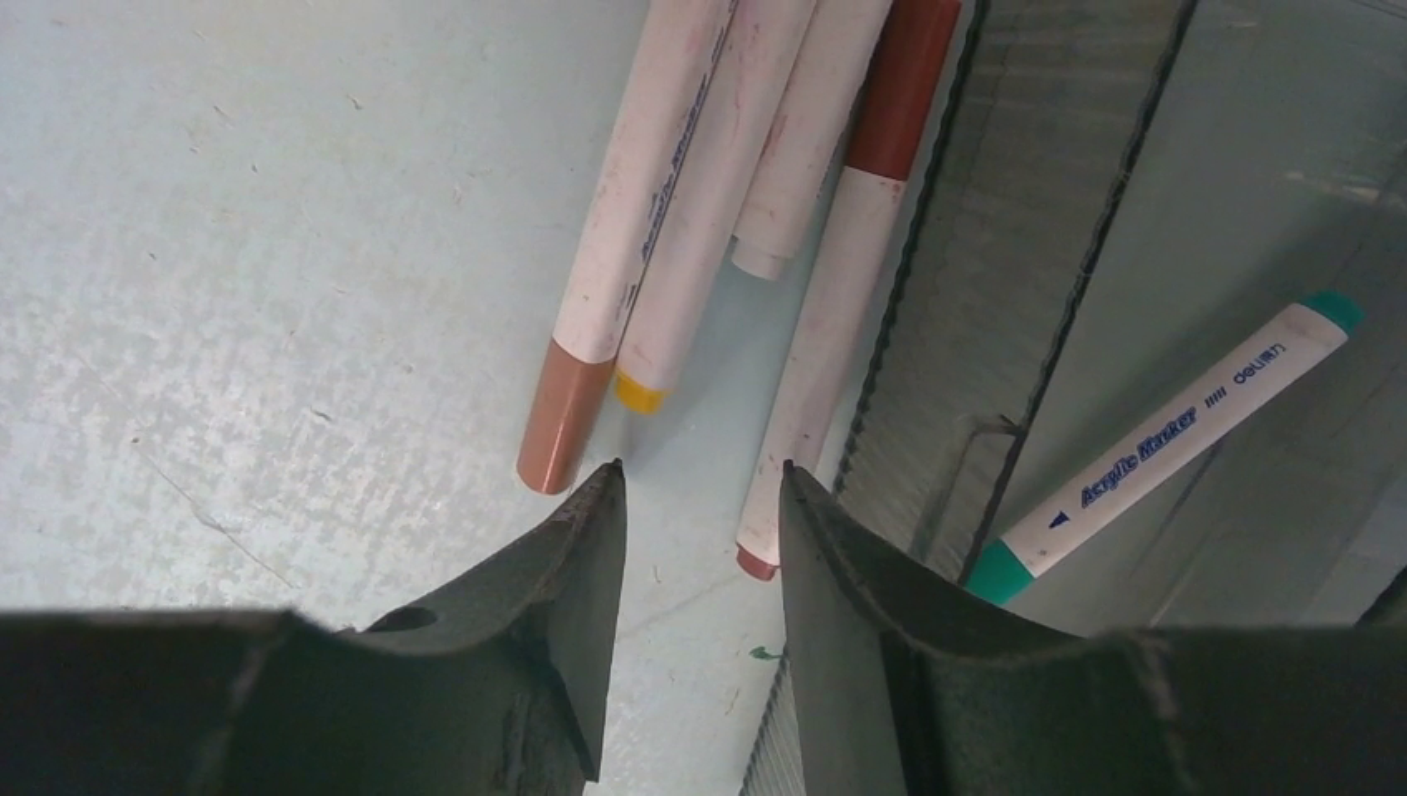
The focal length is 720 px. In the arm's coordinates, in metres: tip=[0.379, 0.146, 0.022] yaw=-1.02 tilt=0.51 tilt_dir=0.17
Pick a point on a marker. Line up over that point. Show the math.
Marker: at (1306, 332)
Where the gripper would land: (691, 454)
Offset right in the image: about 0.142 m
Offset up in the image: about 0.024 m
Image right, in the arm's axes = (cos(yaw), sin(yaw)) = (cos(-1.02), sin(-1.02)) = (0.523, -0.852)
Image up, in the arm's axes = (-sin(yaw), cos(yaw)) = (0.852, 0.523)
Move = offset right * image right + offset up * image up = 0.142 * (0.523, -0.852) + 0.024 * (0.852, 0.523) = (0.095, -0.108) m
New position = tip + move = (0.379, 0.146) + (0.095, -0.108) = (0.474, 0.038) m
Length of the move = sqrt(0.095^2 + (-0.108)^2) = 0.144 m
Already lined up (within 0.02 m)? 0.144 >= 0.02, so no
